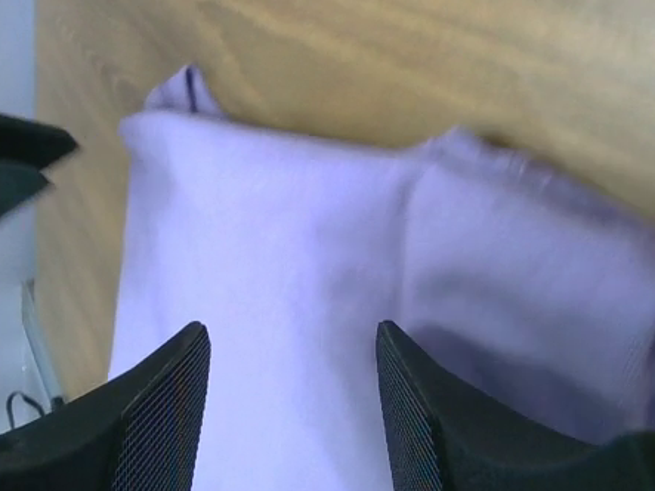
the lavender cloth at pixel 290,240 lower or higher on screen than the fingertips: higher
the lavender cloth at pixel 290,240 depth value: 0.191 m
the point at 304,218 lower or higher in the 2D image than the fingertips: higher
